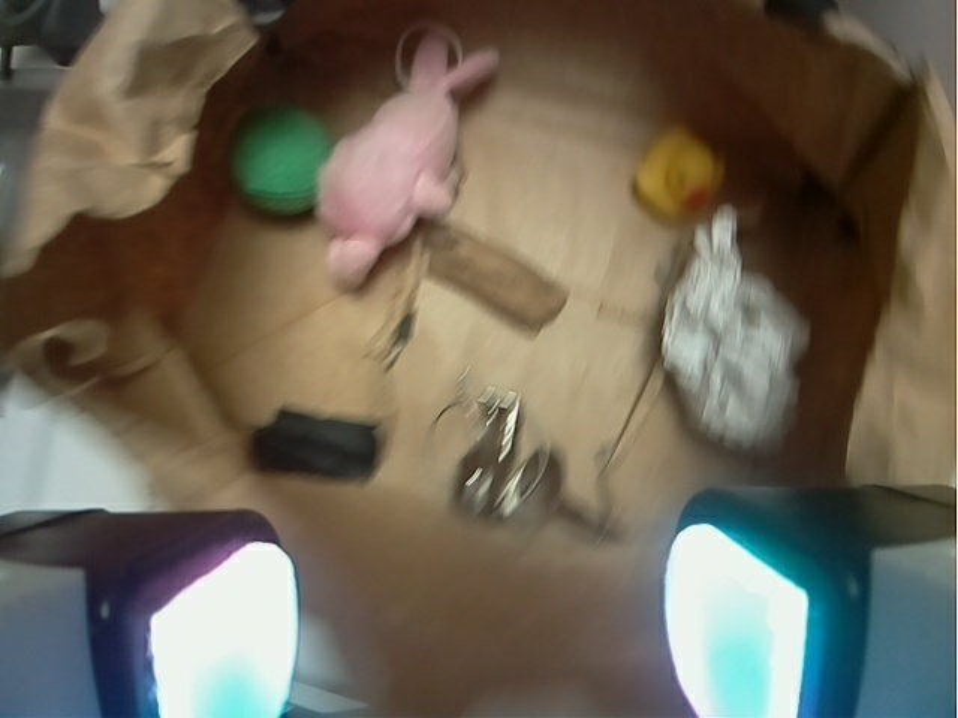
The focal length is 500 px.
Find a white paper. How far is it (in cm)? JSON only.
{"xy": [732, 350], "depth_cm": 16.6}
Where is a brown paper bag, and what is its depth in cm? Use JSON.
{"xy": [107, 106], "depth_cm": 11.7}
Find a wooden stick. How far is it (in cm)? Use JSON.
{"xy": [494, 277], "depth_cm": 19.9}
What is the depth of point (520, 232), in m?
0.21
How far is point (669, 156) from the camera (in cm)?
19.4
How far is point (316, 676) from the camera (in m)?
0.21
